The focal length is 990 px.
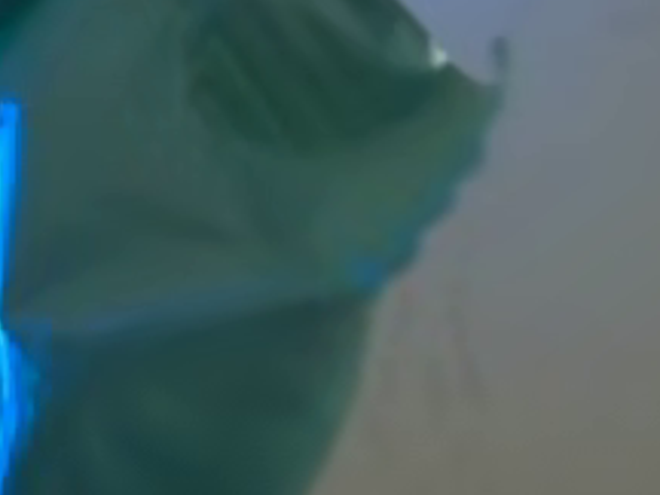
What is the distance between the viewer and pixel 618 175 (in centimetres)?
26.3

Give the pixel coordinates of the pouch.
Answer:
(163,236)

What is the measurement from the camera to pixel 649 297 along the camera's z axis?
1.055 ft

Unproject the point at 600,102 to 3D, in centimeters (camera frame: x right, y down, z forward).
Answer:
(5.8, -3.3, 23.6)

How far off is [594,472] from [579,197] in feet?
0.709

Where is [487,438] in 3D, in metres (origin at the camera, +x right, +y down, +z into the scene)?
(0.056, 0.072, 0.413)

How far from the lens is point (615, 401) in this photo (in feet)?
1.279

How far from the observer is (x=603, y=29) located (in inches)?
8.44

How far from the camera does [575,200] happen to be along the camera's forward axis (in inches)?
10.66

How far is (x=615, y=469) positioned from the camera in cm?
45.2

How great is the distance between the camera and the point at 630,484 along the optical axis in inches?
18.59

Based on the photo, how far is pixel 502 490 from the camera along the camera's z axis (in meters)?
0.468
